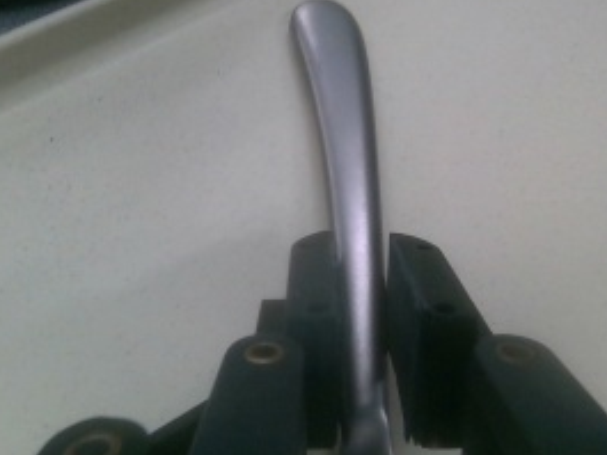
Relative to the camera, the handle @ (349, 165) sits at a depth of 10.4cm.
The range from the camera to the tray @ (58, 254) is 11.3cm.
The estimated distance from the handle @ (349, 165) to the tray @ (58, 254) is 6.8cm.
